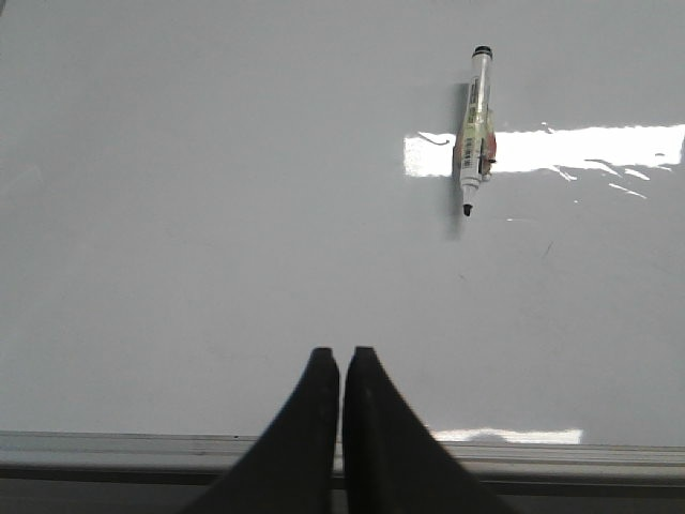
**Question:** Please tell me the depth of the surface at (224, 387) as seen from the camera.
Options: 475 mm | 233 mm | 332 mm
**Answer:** 332 mm

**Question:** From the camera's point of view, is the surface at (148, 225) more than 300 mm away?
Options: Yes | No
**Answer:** Yes

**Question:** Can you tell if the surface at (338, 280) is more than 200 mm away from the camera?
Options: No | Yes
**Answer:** Yes

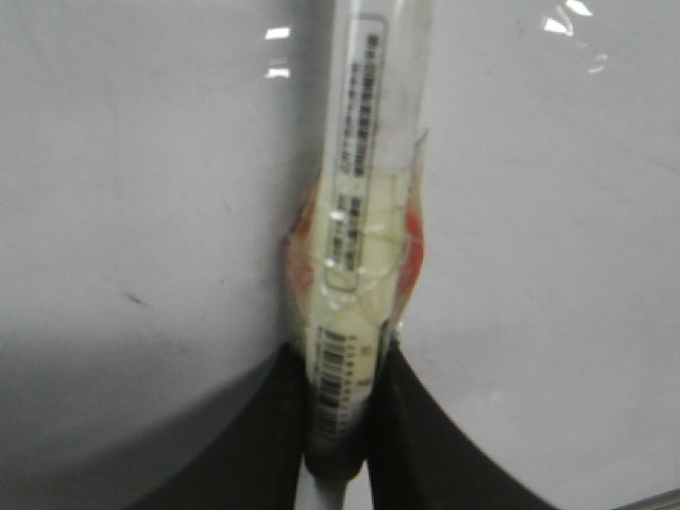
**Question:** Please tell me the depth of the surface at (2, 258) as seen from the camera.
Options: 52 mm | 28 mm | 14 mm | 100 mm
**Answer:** 100 mm

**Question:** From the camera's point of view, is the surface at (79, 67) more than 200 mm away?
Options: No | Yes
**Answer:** No

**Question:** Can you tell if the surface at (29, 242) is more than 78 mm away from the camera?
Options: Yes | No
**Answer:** Yes

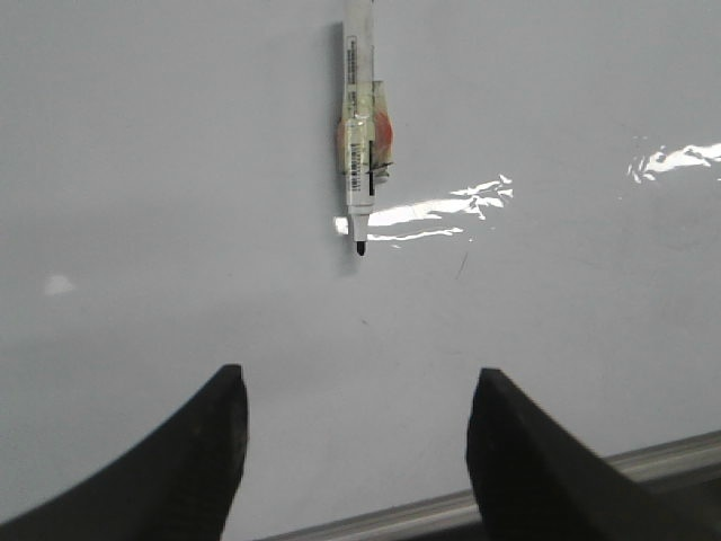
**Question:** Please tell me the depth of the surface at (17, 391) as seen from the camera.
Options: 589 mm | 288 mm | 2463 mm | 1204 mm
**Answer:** 288 mm

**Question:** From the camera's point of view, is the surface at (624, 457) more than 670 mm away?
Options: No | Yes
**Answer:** No

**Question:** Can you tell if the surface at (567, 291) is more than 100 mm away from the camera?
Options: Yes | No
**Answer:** Yes

